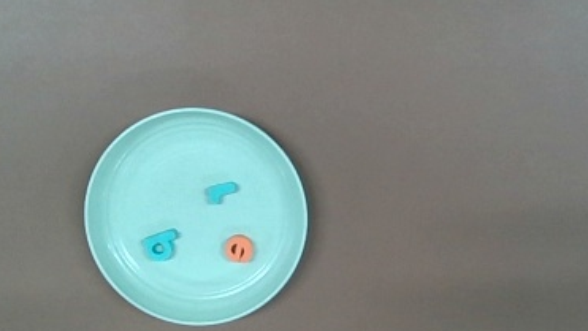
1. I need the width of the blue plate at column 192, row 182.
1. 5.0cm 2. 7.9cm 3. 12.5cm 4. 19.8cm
4. 19.8cm
